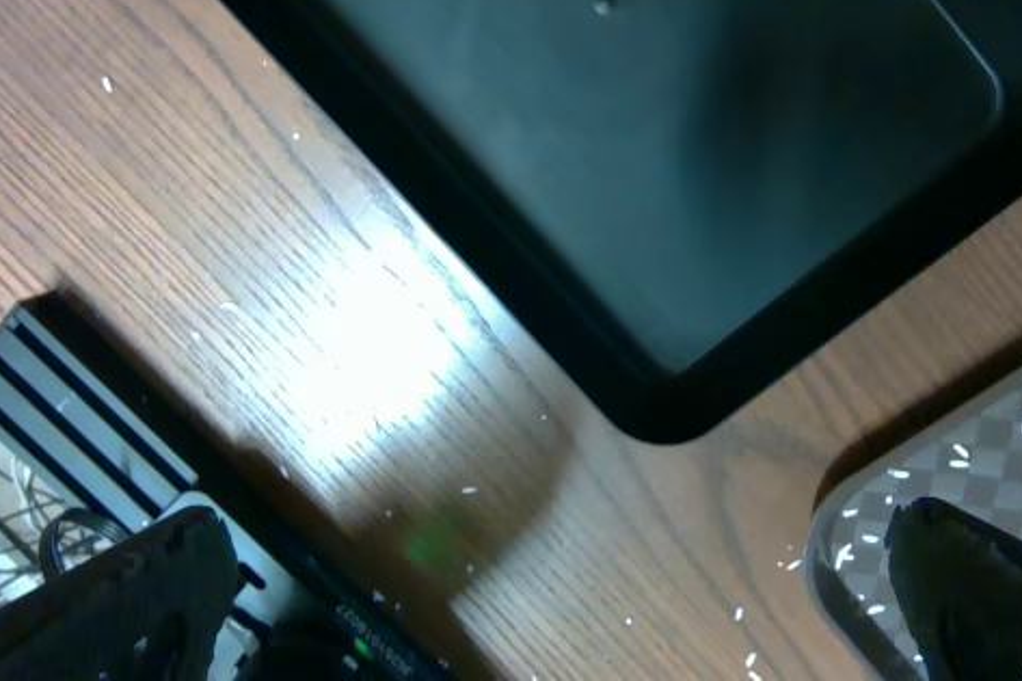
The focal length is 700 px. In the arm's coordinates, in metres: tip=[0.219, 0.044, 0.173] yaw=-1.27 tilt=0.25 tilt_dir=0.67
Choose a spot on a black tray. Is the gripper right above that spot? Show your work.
Black tray: at (705, 107)
Spot straight below the gripper: (596, 277)
Gap right in the image: about 0.038 m
Gap up in the image: about 0.065 m
Image right, in the arm's axes = (cos(yaw), sin(yaw)) = (cos(-1.27), sin(-1.27)) = (0.296, -0.955)
Image up, in the arm's axes = (-sin(yaw), cos(yaw)) = (0.955, 0.296)
Move = gap right * image right + gap up * image up = 0.038 * (0.296, -0.955) + 0.065 * (0.955, 0.296) = (0.073, -0.017) m
Target = tip + move = (0.219, 0.044) + (0.073, -0.017) = (0.292, 0.027) m
Length of the move = sqrt(0.073^2 + (-0.017)^2) = 0.075 m
Lined up (within 0.02 m)? 0.075 >= 0.02, so no
